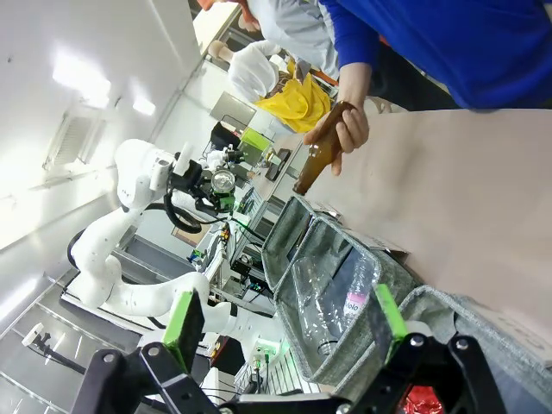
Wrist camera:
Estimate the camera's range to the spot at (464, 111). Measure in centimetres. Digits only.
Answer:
51.2
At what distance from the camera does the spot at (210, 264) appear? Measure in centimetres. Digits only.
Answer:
249.2
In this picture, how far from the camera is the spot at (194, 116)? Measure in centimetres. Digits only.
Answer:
539.5
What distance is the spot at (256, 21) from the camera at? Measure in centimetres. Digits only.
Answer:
132.5
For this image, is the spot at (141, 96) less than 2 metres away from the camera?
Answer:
nope
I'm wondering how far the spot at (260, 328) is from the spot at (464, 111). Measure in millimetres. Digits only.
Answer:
875
